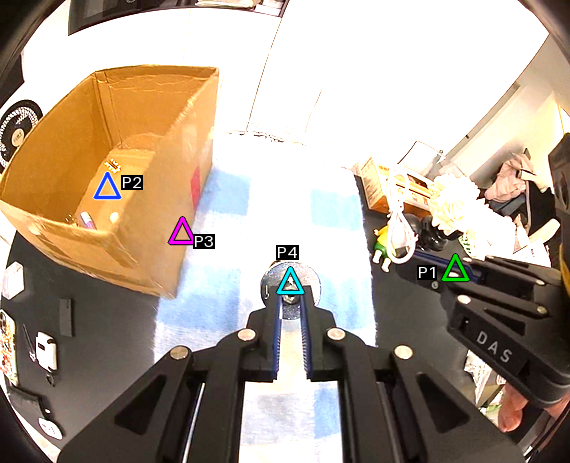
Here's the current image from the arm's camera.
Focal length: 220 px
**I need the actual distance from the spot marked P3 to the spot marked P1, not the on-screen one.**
Approx. 12.5in.

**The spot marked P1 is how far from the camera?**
Approx. 4.6in.

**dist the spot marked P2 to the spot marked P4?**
Approx. 16.9in.

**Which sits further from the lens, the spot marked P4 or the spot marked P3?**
The spot marked P3.

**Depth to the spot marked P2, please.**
Approx. 12.4in.

